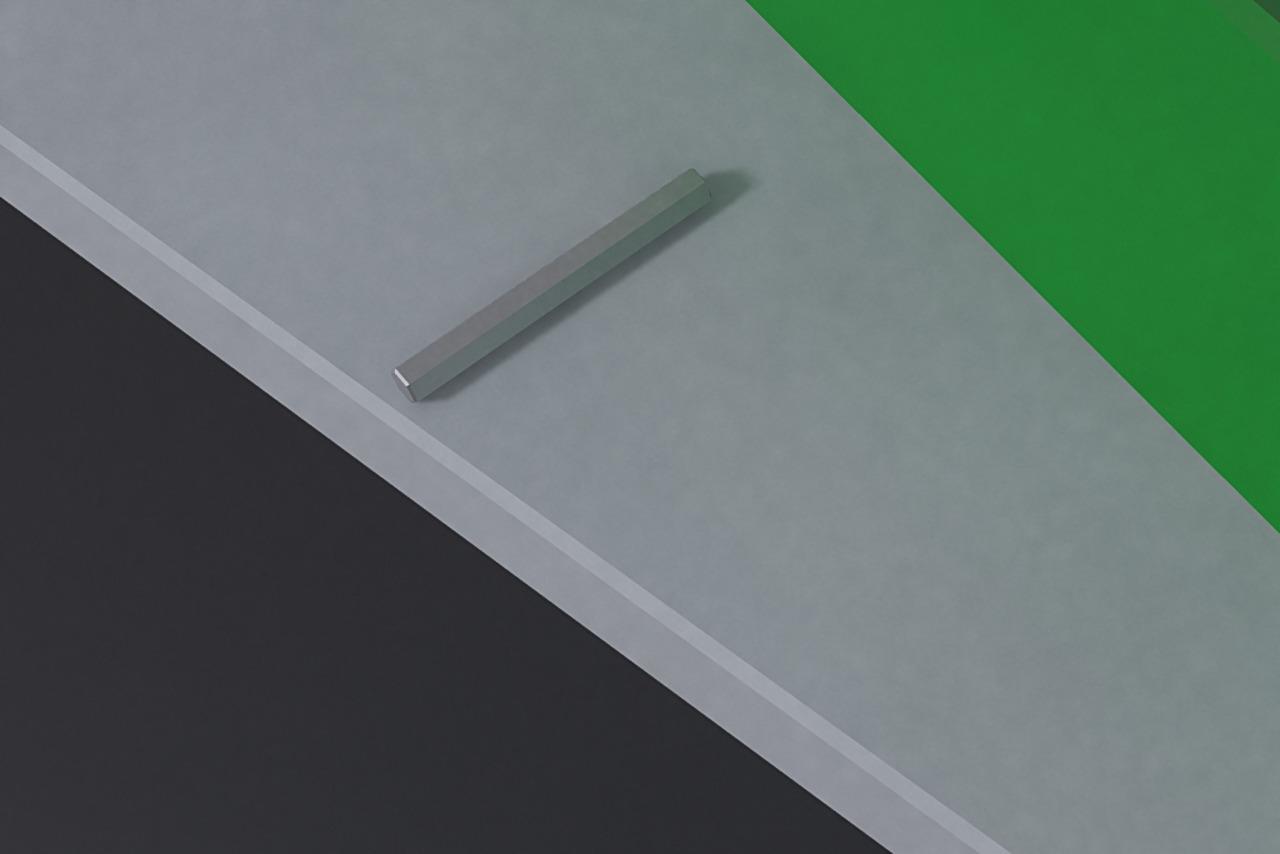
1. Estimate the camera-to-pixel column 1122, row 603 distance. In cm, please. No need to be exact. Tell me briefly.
About 26 centimetres from the camera.
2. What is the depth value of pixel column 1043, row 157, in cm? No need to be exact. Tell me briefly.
Roughly 26 centimetres from the viewpoint.
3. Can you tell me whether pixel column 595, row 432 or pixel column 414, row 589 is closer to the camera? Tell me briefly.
Pixel column 595, row 432 is the nearer one.
